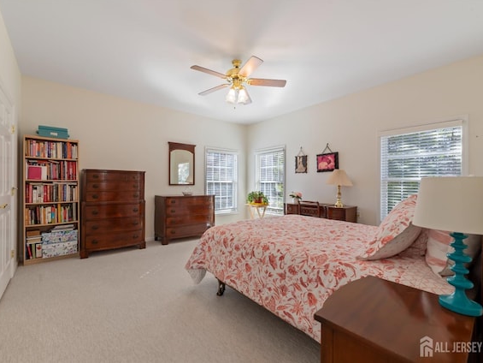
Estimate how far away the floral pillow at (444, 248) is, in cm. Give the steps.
Edges: (425, 252), (478, 252)
Real span ≈ 29.5 cm
Span in pixels = 478 − 425 = 53 px
Focal length ≈ 240 px
Depth = focal length × real span ÷ span in pixels = 240 × 29.5 ÷ 53 = 133.6 cm
